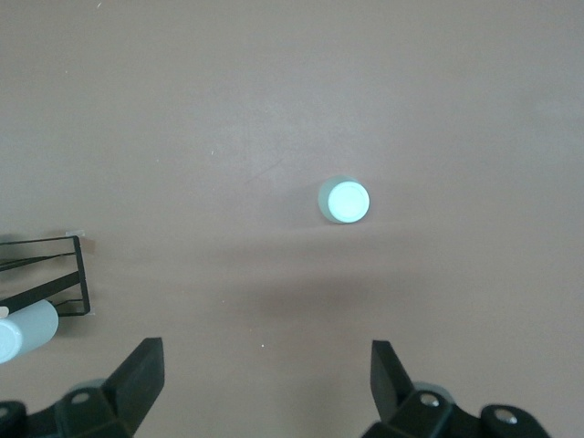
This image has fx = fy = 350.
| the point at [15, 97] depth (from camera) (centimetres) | 54.6 |
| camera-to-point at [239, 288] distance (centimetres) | 57.8 |
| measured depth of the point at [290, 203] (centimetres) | 56.3 |
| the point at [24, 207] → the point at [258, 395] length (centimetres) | 49.5 |
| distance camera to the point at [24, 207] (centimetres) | 56.5 |
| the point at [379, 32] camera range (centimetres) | 53.2 |
